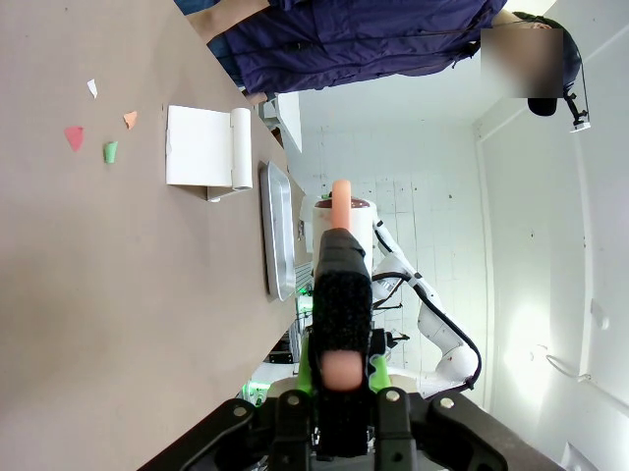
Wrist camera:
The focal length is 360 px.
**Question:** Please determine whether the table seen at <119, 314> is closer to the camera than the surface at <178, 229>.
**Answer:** Yes.

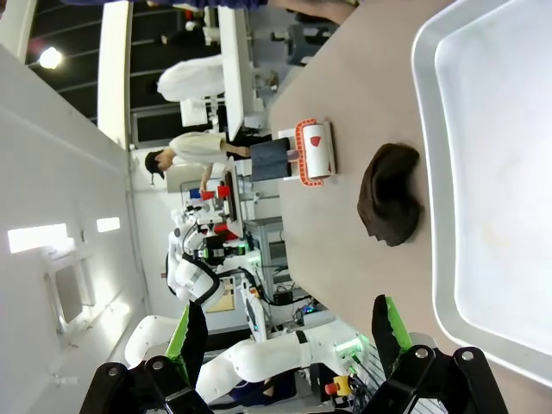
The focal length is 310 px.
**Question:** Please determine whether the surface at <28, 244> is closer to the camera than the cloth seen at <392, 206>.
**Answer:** No.

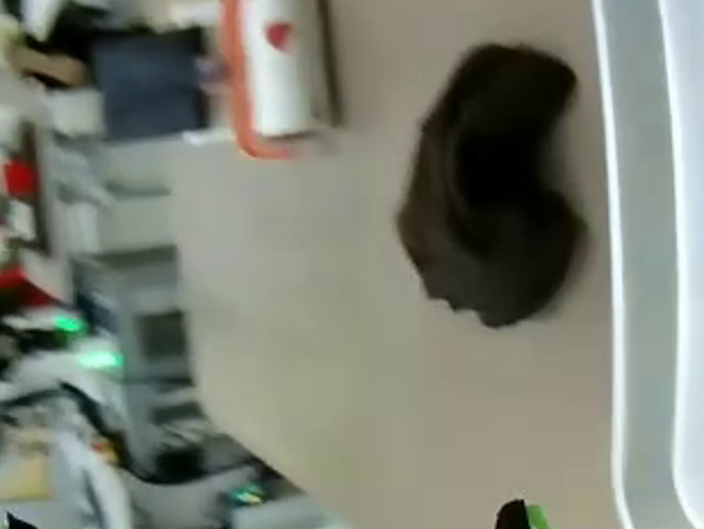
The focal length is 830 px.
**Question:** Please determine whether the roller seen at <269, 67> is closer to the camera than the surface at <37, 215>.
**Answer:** Yes.

